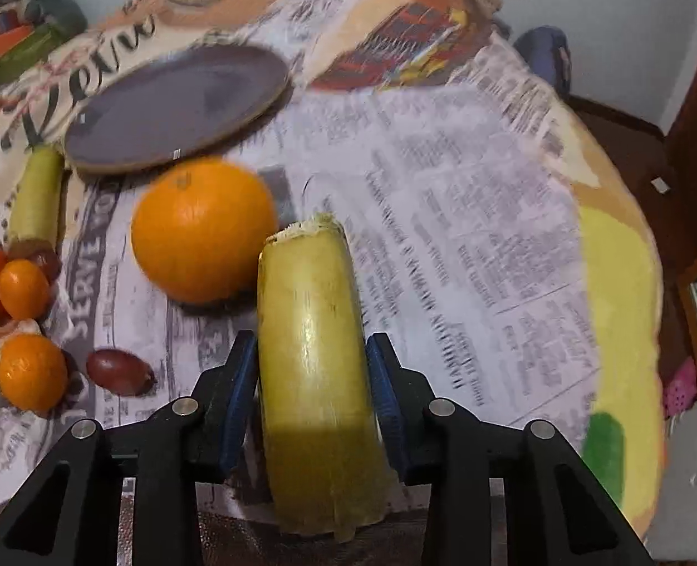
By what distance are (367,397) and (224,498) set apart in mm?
69

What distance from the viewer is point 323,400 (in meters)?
0.097

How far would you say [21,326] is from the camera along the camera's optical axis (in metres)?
0.116

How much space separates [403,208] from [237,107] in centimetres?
13.8

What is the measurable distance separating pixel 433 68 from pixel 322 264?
9.46 inches

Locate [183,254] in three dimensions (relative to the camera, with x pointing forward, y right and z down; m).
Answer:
(0.115, -0.060, -0.010)

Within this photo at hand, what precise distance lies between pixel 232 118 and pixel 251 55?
10.0 cm

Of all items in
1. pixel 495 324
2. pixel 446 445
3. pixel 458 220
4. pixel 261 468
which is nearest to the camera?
pixel 446 445

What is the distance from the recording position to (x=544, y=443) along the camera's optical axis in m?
0.065

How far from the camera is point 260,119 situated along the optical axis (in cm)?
20.8

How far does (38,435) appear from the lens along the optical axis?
95mm

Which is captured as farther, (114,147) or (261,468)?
(114,147)

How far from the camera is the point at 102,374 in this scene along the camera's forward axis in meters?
0.112

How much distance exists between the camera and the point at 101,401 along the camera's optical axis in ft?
0.384

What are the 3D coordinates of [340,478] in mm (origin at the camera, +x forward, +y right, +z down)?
(89, -1, 57)

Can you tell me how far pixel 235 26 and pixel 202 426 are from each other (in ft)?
1.481

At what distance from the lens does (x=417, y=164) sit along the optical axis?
0.193 m

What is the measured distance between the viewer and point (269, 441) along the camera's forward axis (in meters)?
0.098

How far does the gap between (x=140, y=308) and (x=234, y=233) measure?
67 millimetres

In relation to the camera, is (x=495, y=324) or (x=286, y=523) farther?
(x=495, y=324)

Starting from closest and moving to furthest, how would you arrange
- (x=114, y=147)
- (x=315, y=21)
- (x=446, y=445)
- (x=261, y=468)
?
1. (x=446, y=445)
2. (x=261, y=468)
3. (x=114, y=147)
4. (x=315, y=21)

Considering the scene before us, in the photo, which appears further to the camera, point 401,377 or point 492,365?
point 492,365

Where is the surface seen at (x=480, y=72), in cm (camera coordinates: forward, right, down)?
(25.4, 12.6, -18.6)
